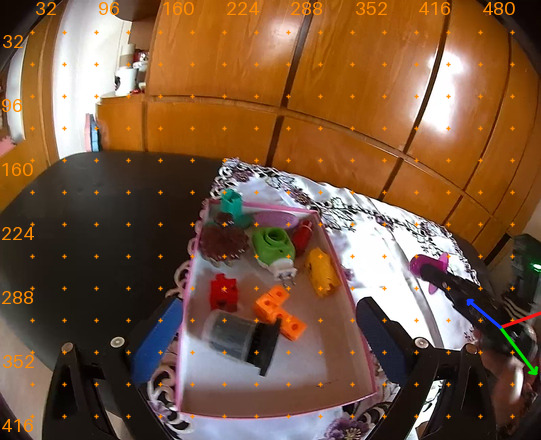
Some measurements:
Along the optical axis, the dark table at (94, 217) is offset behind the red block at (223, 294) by 6 centimeters.
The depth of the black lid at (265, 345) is 16 centimeters.
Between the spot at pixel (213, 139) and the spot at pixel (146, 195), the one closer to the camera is the spot at pixel (146, 195).
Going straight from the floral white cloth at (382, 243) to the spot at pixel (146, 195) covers 49 centimeters.
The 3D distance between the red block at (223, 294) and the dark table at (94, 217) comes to 29 centimeters.
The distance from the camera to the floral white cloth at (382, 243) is 39 centimeters.
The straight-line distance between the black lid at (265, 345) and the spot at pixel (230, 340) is 3 centimeters.
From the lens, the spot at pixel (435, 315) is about 28 centimeters away.
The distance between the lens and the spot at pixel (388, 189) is 59 centimeters.
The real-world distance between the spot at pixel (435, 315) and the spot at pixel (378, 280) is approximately 15 centimeters.
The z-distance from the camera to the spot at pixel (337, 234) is 37 centimeters.
